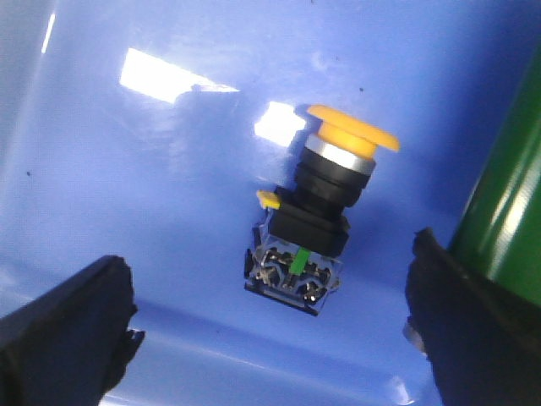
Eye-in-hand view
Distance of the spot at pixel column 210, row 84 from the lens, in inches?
approximately 6.9 inches
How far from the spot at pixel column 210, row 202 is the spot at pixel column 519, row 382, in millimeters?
approximately 137 millimeters
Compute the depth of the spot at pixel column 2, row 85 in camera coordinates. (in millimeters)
approximately 160 millimeters
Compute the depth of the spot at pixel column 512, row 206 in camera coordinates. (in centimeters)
approximately 13.4 centimeters
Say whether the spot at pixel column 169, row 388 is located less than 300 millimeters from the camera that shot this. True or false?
true
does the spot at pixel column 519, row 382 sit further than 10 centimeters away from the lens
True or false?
false
